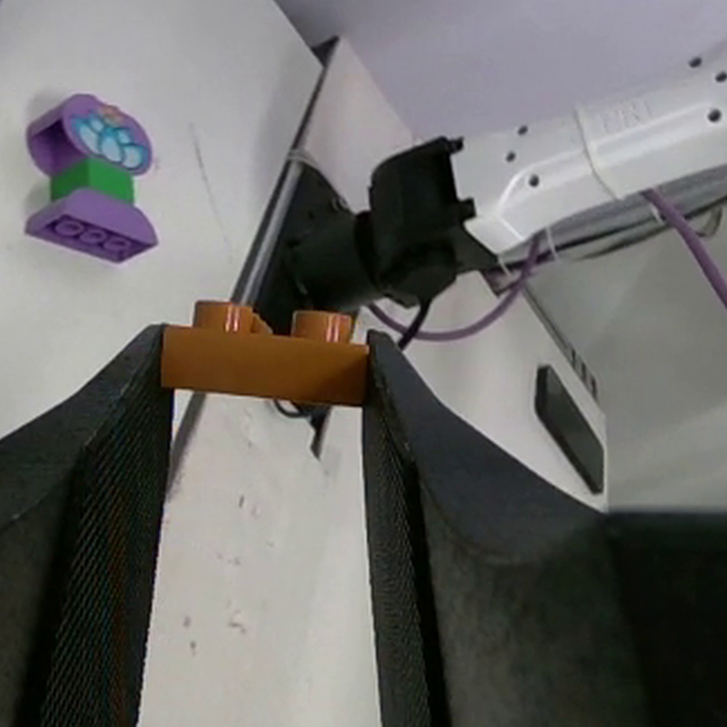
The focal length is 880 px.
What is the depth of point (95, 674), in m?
0.09
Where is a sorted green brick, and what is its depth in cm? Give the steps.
Pixel: (92, 173)
Edges: (52, 178), (133, 180)
Size in pixels = sqrt((133 - 52)^2 + (180 - 178)^2) = 81 px
Actual size: about 4.2 cm
Depth = focal length * actual size / size in pixels = 880 * 4.2 / 81 = 45.6 cm
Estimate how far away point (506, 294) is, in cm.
93.3
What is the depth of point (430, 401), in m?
0.11
